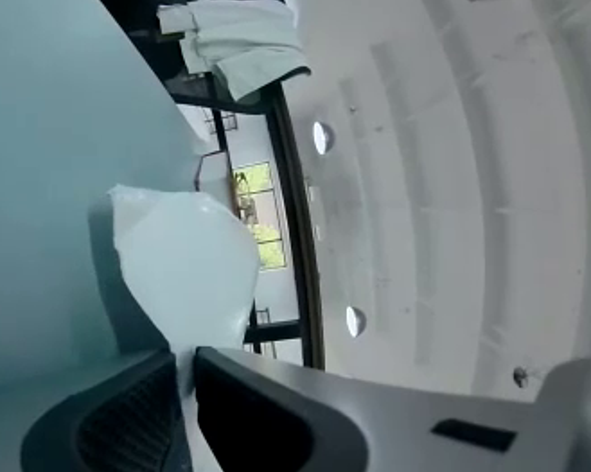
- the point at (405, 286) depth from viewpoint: 5.1m
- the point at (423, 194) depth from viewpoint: 4.4m
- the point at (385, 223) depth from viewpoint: 5.4m
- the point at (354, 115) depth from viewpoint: 5.4m
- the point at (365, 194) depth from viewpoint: 5.8m
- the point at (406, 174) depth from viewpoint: 4.6m
